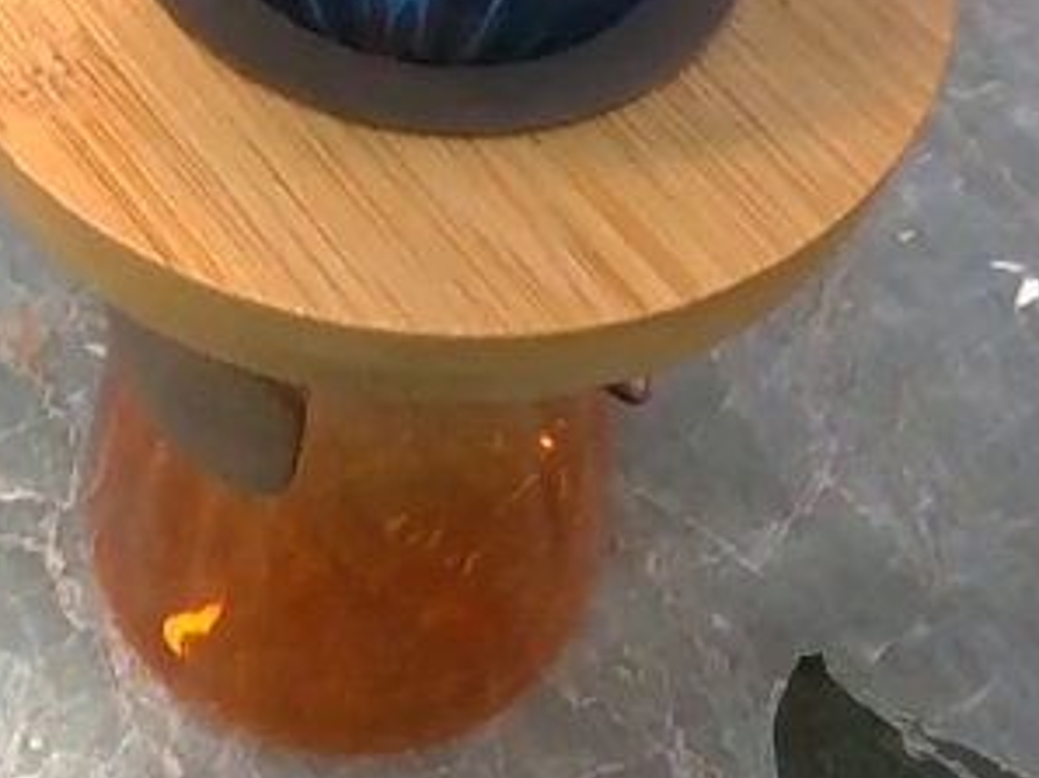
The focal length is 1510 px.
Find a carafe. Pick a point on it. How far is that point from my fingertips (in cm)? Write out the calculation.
Where the fingertips would meet: pixel (349, 705), depth ~ 15.0 cm
Carafe: pixel (360, 570), depth ~ 21.4 cm
Forward = object depth - fingertip depth = 21.4 - 15.0 = 6.4 cm
Right of the fingertips ~ 0.1 cm
Down from the fingertips ~ -1.2 cm
Total distance = sqrt(forward**2 + right**2 + down**2) = sqrt(6.4**2 + 0.1**2 + (-1.2)**2) = 6.5 cm
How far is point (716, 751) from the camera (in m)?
0.258
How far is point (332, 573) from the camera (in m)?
0.215
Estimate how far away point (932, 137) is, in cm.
31.8
